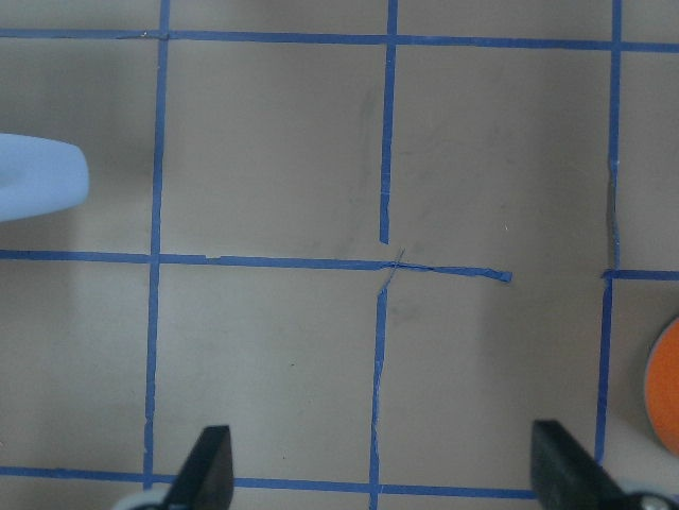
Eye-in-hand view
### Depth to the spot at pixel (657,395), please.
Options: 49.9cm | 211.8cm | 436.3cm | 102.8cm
49.9cm

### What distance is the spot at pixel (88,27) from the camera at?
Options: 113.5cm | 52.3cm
52.3cm

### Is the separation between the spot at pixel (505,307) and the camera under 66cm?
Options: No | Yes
Yes

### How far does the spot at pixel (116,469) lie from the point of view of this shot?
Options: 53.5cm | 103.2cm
53.5cm

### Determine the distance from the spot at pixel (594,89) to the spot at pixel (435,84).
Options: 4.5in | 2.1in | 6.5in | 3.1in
6.5in

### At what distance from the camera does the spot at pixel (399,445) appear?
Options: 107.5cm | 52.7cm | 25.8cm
52.7cm

